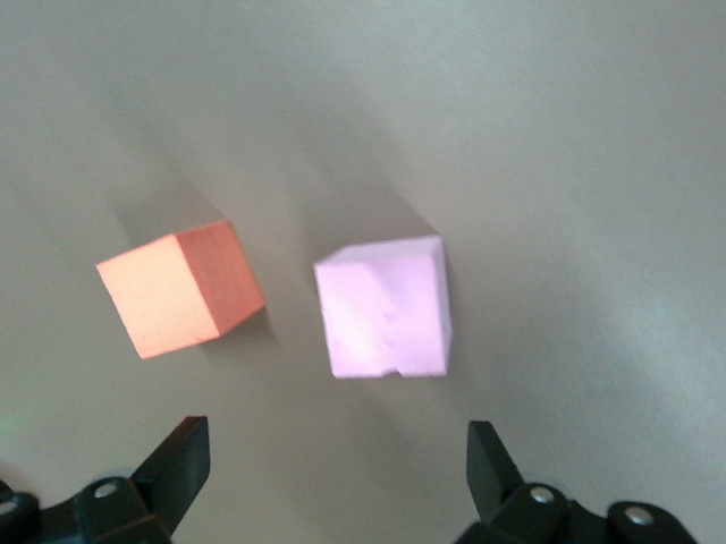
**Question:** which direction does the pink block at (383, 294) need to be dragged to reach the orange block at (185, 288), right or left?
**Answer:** left

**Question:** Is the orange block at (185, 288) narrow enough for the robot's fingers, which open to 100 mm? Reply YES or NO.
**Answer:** YES

